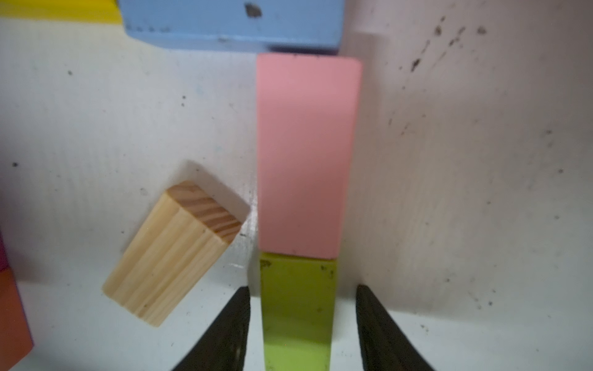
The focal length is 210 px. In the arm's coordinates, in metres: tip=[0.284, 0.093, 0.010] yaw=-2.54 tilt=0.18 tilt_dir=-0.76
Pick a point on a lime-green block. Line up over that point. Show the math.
Lime-green block: pixel (297, 280)
Spot straight below the gripper: (300, 301)
Gap right in the image ~ 0.000 m
Gap up in the image ~ 0.021 m
Image right, in the arm's axes = (cos(yaw), sin(yaw)) = (cos(-2.54), sin(-2.54)) = (-0.824, -0.566)
Image up, in the arm's axes = (-sin(yaw), cos(yaw)) = (0.566, -0.824)
Move = gap right * image right + gap up * image up = 0.000 * (-0.824, -0.566) + 0.021 * (0.566, -0.824) = (0.012, -0.017) m
Goal = tip + move = (0.284, 0.093) + (0.012, -0.017) = (0.296, 0.076) m
Distance to move = sqrt(0.012**2 + (-0.017)**2) = 0.021 m
Lined up to begin with (within 0.02 m)? 0.021 >= 0.02, so no
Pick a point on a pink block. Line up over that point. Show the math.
Pink block: pixel (307, 87)
Spot straight below the gripper: (300, 301)
Gap right in the image ~ 0.002 m
Gap up in the image ~ 0.082 m
Image right, in the arm's axes = (cos(yaw), sin(yaw)) = (cos(-2.54), sin(-2.54)) = (-0.824, -0.566)
Image up, in the arm's axes = (-sin(yaw), cos(yaw)) = (0.566, -0.824)
Move = gap right * image right + gap up * image up = 0.002 * (-0.824, -0.566) + 0.082 * (0.566, -0.824) = (0.045, -0.069) m
Goal = tip + move = (0.284, 0.093) + (0.045, -0.069) = (0.329, 0.024) m
Distance to move = sqrt(0.045**2 + (-0.069)**2) = 0.082 m
Lined up to begin with (within 0.02 m)? 0.082 >= 0.02, so no
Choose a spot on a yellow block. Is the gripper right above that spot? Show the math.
Yellow block: pixel (102, 14)
Spot straight below the gripper: (300, 301)
Gap right in the image ~ -0.062 m
Gap up in the image ~ 0.103 m
Image right, in the arm's axes = (cos(yaw), sin(yaw)) = (cos(-2.54), sin(-2.54)) = (-0.824, -0.566)
Image up, in the arm's axes = (-sin(yaw), cos(yaw)) = (0.566, -0.824)
Move = gap right * image right + gap up * image up = -0.062 * (-0.824, -0.566) + 0.103 * (0.566, -0.824) = (0.109, -0.050) m
Goal = tip + move = (0.284, 0.093) + (0.109, -0.050) = (0.393, 0.043) m
Distance to move = sqrt(0.109**2 + (-0.050)**2) = 0.120 m
Lined up (within 0.02 m)? 0.120 >= 0.02, so no
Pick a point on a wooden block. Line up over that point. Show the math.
Wooden block: pixel (188, 231)
Spot straight below the gripper: (300, 301)
Gap right in the image ~ -0.042 m
Gap up in the image ~ 0.036 m
Image right, in the arm's axes = (cos(yaw), sin(yaw)) = (cos(-2.54), sin(-2.54)) = (-0.824, -0.566)
Image up, in the arm's axes = (-sin(yaw), cos(yaw)) = (0.566, -0.824)
Move = gap right * image right + gap up * image up = -0.042 * (-0.824, -0.566) + 0.036 * (0.566, -0.824) = (0.055, -0.006) m
Goal = tip + move = (0.284, 0.093) + (0.055, -0.006) = (0.339, 0.087) m
Distance to move = sqrt(0.055**2 + (-0.006)**2) = 0.055 m
Lined up to begin with (within 0.02 m)? 0.055 >= 0.02, so no
